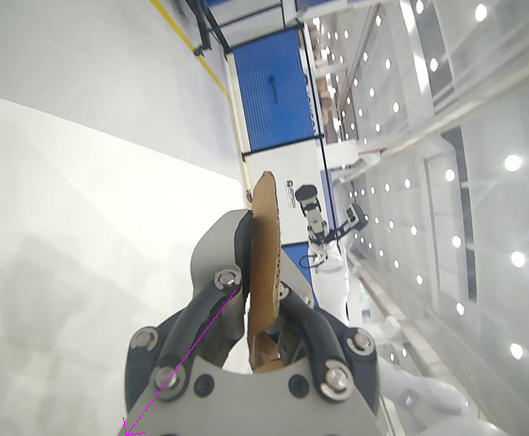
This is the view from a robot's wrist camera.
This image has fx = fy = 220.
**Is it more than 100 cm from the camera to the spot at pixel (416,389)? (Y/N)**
N

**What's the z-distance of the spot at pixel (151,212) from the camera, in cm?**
32.9

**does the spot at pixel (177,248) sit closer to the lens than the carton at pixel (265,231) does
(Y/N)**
N

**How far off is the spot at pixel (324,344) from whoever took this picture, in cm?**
6.6

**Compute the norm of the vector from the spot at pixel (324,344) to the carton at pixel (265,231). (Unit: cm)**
5.9

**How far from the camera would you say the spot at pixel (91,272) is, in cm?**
21.8

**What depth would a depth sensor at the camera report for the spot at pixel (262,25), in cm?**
295.7

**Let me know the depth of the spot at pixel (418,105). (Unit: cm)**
421.5

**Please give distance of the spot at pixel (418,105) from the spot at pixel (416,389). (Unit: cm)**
512.4

